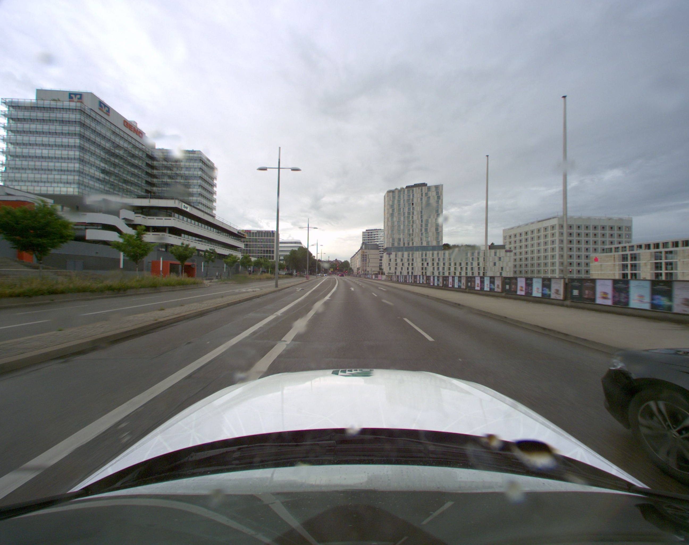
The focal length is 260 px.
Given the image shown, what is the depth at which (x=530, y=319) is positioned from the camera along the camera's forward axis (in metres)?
7.92

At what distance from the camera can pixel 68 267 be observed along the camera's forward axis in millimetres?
37249

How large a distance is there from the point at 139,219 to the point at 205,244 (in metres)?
19.6

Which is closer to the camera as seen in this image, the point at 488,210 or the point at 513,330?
the point at 513,330

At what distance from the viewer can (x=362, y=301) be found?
14.8 m

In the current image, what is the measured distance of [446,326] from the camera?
7716 mm

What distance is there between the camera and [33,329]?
25.9 ft

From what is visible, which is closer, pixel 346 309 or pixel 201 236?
pixel 346 309

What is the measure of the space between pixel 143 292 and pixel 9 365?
75.4 feet

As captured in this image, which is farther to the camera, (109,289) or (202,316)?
(109,289)

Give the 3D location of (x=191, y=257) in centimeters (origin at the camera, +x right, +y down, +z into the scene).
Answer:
(-2041, -164, 3341)

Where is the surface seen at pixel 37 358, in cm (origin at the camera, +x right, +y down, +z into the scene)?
(-554, 154, 458)

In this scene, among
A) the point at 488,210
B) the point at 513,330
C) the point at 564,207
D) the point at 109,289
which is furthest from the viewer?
the point at 109,289

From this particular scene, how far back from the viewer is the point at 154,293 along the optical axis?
23666 millimetres

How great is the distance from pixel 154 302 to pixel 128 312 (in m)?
5.00

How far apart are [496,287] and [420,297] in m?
4.69

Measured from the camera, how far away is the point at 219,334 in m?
6.87

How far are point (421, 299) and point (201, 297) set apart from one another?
15.8 metres

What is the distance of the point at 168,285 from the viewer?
2686 cm

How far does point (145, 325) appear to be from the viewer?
24.2 feet

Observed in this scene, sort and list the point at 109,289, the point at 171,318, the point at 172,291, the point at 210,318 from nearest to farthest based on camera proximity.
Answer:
the point at 171,318
the point at 210,318
the point at 109,289
the point at 172,291

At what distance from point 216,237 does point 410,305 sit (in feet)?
265

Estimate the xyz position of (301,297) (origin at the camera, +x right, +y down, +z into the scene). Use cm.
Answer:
(-342, 182, 1826)
